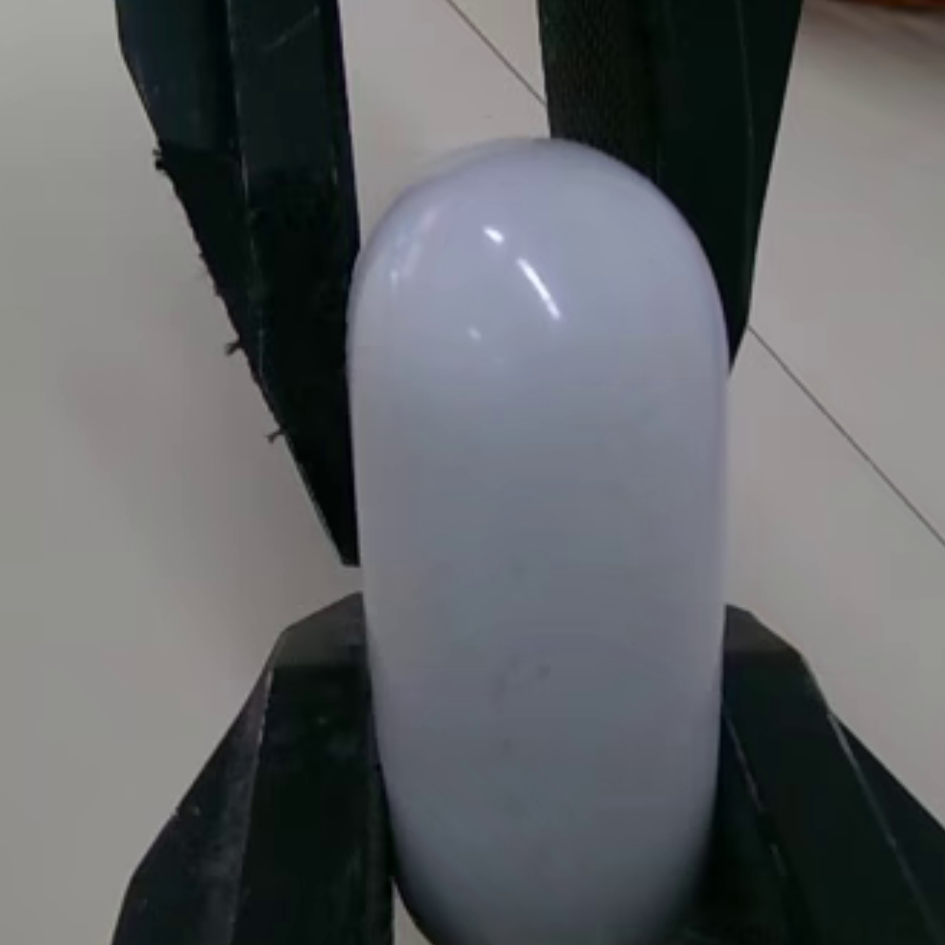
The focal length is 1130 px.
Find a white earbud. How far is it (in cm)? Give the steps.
Location: (537, 327)
Edges: (361, 563), (721, 563)
Apparent size = 721 - 361 = 360 px
True size ≈ 2.2 cm
Depth = focal length · true size / apparent size = 1130 · 2.2 / 360 = 6.9 cm
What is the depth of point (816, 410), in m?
0.264
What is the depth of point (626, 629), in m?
0.063
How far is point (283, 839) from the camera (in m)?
0.063
